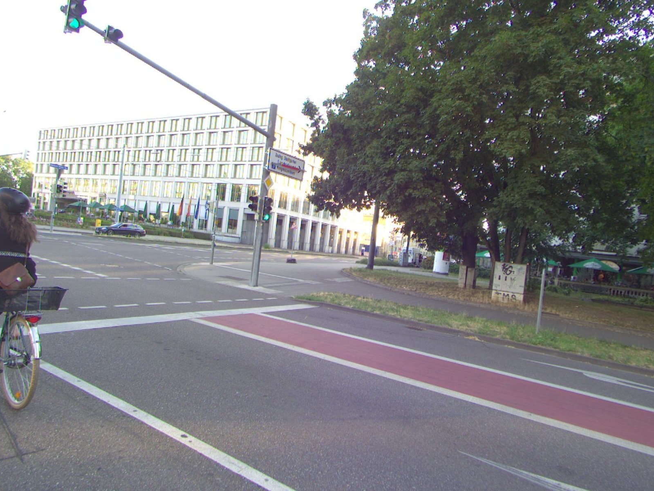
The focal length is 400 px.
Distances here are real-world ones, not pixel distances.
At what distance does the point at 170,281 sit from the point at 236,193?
6050cm

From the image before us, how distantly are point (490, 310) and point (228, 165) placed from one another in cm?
6523

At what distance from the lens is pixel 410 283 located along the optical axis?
66.4ft

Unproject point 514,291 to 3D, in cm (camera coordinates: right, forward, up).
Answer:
(724, 1557, -169)

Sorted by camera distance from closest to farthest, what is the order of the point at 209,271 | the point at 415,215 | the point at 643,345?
the point at 643,345, the point at 415,215, the point at 209,271

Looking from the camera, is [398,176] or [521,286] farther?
[521,286]

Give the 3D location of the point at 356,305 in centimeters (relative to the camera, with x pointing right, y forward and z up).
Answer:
(89, 1236, -176)

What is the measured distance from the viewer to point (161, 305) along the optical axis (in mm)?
8588

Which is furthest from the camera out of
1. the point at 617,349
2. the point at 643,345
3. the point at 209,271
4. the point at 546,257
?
the point at 546,257

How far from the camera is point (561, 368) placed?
757 centimetres

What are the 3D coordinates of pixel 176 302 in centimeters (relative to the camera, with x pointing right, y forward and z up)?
(-349, 931, -128)

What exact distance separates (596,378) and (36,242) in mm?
8480

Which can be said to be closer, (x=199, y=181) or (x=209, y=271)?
(x=209, y=271)

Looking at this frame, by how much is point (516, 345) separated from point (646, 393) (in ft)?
9.52

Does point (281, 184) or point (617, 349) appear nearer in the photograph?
point (617, 349)

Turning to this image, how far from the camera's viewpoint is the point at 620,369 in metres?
8.23

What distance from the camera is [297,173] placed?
15.4 meters

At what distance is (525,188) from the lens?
1247 cm

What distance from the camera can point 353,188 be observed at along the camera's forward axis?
680 inches

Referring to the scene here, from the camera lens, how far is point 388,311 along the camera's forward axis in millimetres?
11550

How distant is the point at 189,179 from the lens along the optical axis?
3084 inches

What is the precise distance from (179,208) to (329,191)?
57185 mm

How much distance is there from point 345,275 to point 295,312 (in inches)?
485
